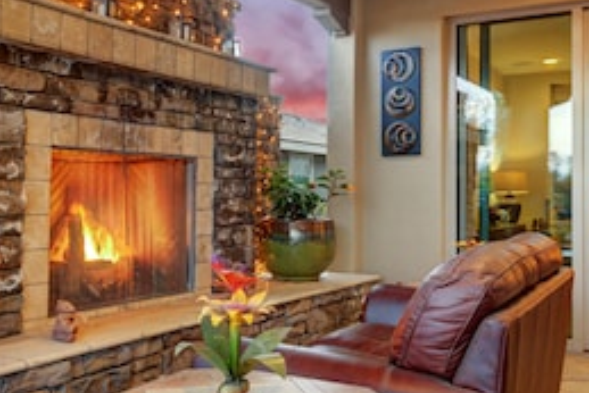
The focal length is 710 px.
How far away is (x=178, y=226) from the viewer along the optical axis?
4130mm

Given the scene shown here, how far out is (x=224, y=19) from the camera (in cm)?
472

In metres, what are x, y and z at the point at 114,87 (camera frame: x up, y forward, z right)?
(0.55, 3.53, -0.90)

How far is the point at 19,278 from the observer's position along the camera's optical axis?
303 centimetres

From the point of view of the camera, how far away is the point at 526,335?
7.20 ft

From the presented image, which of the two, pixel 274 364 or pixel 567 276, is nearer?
pixel 274 364

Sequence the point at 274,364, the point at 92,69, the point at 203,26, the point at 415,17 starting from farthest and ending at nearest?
the point at 415,17, the point at 203,26, the point at 92,69, the point at 274,364

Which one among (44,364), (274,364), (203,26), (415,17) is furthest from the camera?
(415,17)

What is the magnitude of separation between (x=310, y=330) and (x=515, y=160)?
81.2 inches

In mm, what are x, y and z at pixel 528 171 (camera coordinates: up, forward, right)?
(184, 5208, 1708)

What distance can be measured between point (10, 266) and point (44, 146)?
1.80 feet

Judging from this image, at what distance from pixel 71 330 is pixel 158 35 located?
1.60 meters

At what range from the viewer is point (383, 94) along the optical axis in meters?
5.45

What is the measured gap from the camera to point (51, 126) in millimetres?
3163

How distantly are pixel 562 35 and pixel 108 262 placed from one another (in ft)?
11.4

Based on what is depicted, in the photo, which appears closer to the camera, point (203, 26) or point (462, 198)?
point (203, 26)

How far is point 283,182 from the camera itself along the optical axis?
195 inches

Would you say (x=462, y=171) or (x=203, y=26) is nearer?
(x=203, y=26)

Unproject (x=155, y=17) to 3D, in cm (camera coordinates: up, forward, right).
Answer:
(104, 408, -81)

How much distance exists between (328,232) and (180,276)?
122 centimetres

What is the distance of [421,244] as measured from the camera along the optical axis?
532cm

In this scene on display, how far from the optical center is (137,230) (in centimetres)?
394

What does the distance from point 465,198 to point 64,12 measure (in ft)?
10.9
